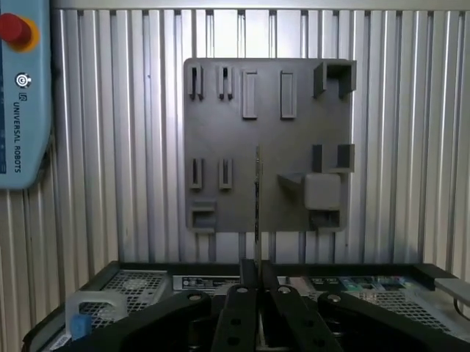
Query: Quick check: the grey plastic holder plate located at (x=286, y=106) wider than 38 cm? (Y/N)
Result: N
Query: Depth to the grey plastic holder plate located at (x=286, y=106), please.
Result: around 35.1 cm
